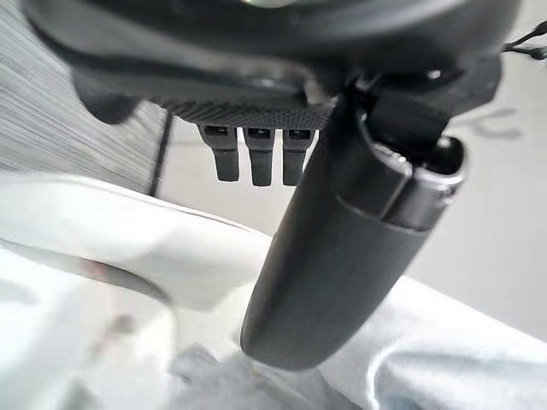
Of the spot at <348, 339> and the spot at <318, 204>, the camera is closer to the spot at <318, 204>.
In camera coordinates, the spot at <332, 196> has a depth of 6.2 cm.
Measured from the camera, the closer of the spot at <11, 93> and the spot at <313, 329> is the spot at <313, 329>.
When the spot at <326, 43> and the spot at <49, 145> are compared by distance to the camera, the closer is the spot at <326, 43>.
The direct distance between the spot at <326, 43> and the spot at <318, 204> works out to 3.4 cm.
